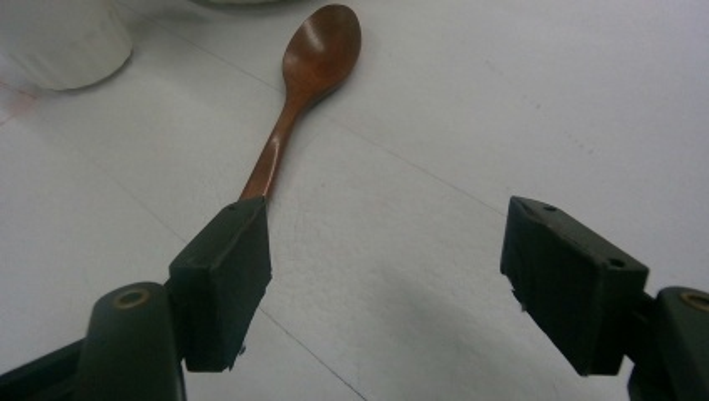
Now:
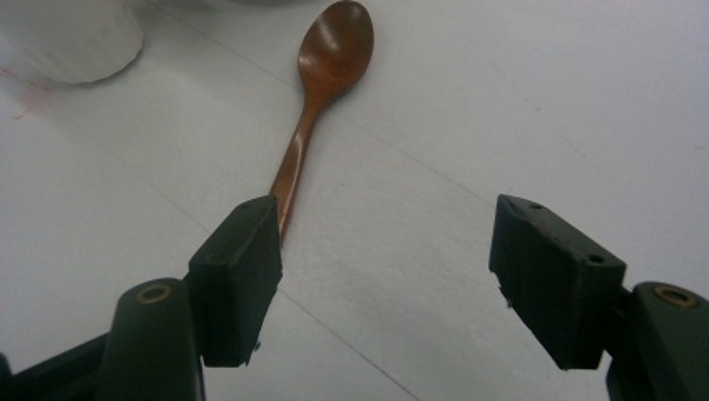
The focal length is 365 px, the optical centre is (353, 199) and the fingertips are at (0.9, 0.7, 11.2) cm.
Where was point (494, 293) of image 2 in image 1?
[490, 301]
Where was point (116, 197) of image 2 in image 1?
[86, 200]
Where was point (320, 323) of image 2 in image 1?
[288, 334]
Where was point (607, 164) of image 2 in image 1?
[617, 161]
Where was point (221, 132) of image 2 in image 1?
[200, 134]
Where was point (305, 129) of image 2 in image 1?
[283, 127]
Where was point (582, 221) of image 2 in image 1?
[592, 222]
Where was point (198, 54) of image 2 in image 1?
[185, 61]
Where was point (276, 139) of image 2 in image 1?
[255, 140]
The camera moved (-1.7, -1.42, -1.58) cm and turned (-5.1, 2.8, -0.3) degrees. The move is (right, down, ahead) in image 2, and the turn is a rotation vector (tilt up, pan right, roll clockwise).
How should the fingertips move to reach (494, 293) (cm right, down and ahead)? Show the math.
In image 1: (490, 301)
Lens distortion: small
With the camera's turn undone = (490, 301) rotated by (5.1, -2.8, 0.3) degrees = (467, 266)
Disparity in x = 467 − 494 = -27 px
Pixels from centre = 467 − 353 = 114 px
Depth = (focal length × move right − pixels from centre × move ahead) / disparity = (365 × (-1.7) − 114 × (-1.58)) / (-27) = (-620.5 − (-180.12)) / (-27) = -440.38 / (-27) = 16.3 cm
Right of the camera = (x − centre x) × depth / focal length = (494 − 353) × 16.3 / 365 = 6.3 cm
Down from the camera = (y − centre y) × depth / focal length = (293 − 199) × 16.3 / 365 = 4.2 cm
Offset = (right, down, depth) − fingertips = (6.3, 4.2, 16.3) − (0.9, 0.7, 11.2) = (5.4, 3.5, 5.1) cm
Is that point where the fingertips would close? no
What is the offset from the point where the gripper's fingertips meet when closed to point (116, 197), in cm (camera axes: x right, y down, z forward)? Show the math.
In image 1: (86, 200)
Lens distortion: small
With the camera's turn undone = (86, 200) rotated by (5.1, -2.8, 0.3) degrees = (57, 165)
Disparity in x = 57 − 116 = -59 px
Pixels from centre = 57 − 353 = -296 px
Depth = (focal length × move right − pixels from centre × move ahead) / disparity = (365 × (-1.7) − (-296) × (-1.58)) / (-59) = (-620.5 − 467.68) / (-59) = -1088.18 / (-59) = 18.4 cm
Right of the camera ≈ -12.1 cm
Down from the camera ≈ -0.1 cm
Offset = (right, down, depth) − fingertips = (-12.1, -0.1, 18.4) − (0.9, 0.7, 11.2) = (-13.0, -0.8, 7.2) cm
Is that point where the fingertips would close? no
